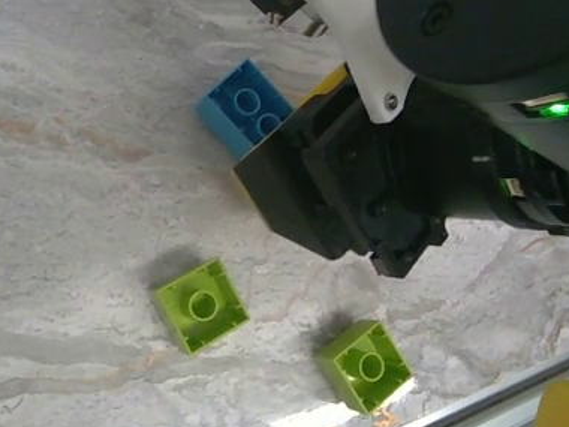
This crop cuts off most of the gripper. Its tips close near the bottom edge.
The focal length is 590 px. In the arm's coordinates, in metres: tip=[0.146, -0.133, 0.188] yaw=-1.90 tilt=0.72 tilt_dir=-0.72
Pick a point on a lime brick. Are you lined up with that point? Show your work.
Lime brick: pixel (201, 304)
Spot straight below the gripper: (112, 353)
Gap right in the image ≈ 0.038 m
Gap up in the image ≈ 0.022 m
Image right, in the arm's axes = (cos(yaw), sin(yaw)) = (cos(-1.90), sin(-1.90)) = (-0.323, -0.946)
Image up, in the arm's axes = (-sin(yaw), cos(yaw)) = (0.946, -0.323)
Move = gap right · image right + gap up · image up = 0.038 · (-0.323, -0.946) + 0.022 · (0.946, -0.323) = (0.009, -0.043) m
Goal = tip + move = (0.146, -0.133) + (0.009, -0.043) = (0.155, -0.176) m
Distance to move = √(0.009² + (-0.043)²) = 0.044 m
Lined up (within 0.02 m)? 0.044 ≥ 0.02, so no
